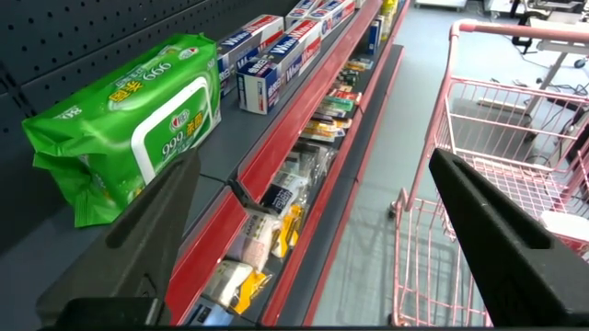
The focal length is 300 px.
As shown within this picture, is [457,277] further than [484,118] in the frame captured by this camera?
No

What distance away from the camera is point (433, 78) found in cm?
238.2

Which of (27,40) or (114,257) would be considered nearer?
(114,257)

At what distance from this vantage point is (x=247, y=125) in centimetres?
39.4

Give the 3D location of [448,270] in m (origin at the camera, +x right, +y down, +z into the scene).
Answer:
(0.623, 0.404, 1.245)

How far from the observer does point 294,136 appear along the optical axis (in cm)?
42.5

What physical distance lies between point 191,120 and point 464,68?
108.16 inches

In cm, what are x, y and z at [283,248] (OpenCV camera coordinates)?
(-3.0, 18.2, 72.0)

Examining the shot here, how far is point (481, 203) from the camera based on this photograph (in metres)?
0.10

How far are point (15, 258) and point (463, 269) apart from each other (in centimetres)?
139.2

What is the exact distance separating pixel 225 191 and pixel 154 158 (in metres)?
0.07

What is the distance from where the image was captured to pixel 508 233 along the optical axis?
3.31 inches

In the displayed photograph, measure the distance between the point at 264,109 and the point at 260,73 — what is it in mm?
48

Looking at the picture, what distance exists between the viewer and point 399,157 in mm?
1711

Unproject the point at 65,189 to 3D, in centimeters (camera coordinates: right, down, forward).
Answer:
(-20.8, 1.6, 27.0)

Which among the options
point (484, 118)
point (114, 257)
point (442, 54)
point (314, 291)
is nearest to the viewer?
point (114, 257)

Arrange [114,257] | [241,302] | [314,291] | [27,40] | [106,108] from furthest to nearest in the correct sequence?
1. [314,291]
2. [241,302]
3. [27,40]
4. [106,108]
5. [114,257]

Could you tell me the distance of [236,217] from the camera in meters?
0.32

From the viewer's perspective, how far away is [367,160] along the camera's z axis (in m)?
1.67

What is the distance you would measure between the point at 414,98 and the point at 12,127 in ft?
7.18

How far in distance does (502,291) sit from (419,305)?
1206 millimetres

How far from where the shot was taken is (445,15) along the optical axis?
3452 mm

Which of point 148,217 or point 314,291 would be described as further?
point 314,291
